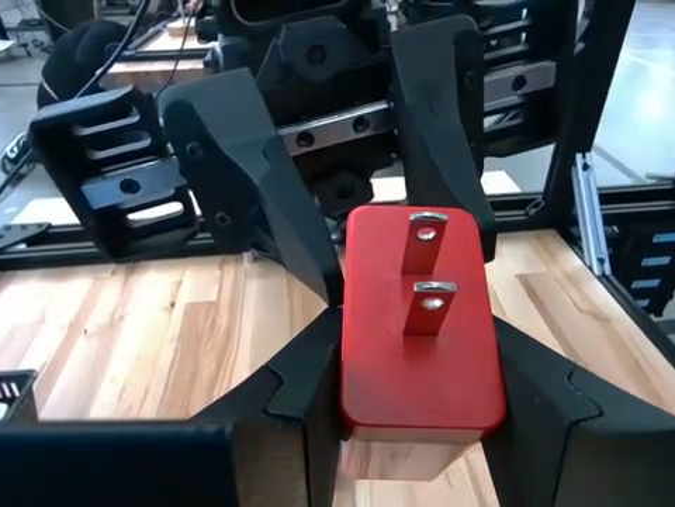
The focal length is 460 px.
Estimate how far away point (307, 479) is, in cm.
6.7
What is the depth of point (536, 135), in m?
0.19
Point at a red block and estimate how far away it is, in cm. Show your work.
Pixel: (421, 379)
Opposite edges: (343, 323), (492, 323)
Apparent size = 492 - 343 = 149 px
True size ~ 2.9 cm
Depth = focal length * true size / apparent size = 460 * 2.9 / 149 = 9.0 cm
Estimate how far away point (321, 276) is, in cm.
10.3
